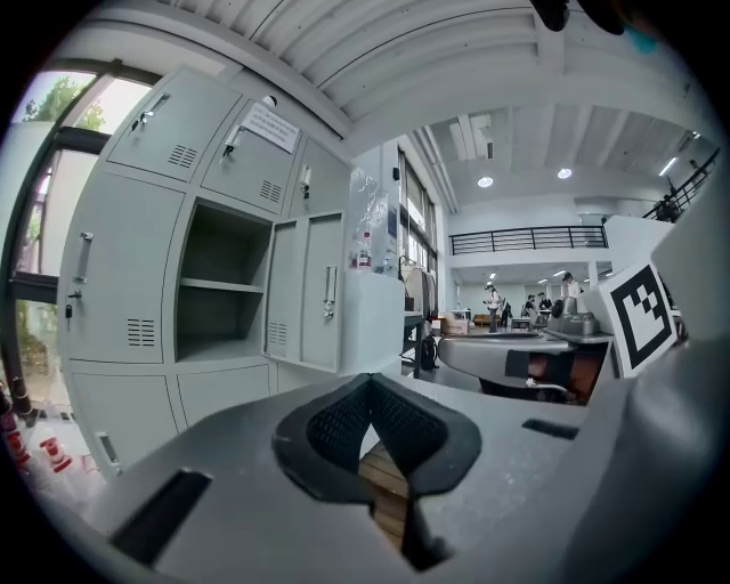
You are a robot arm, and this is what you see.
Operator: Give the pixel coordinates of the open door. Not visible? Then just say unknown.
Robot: (306,291)
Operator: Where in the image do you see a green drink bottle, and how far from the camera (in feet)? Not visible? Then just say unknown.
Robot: unknown
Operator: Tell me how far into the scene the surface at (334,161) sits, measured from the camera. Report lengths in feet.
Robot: 2.4
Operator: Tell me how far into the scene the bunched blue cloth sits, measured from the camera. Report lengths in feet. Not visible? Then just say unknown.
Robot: unknown
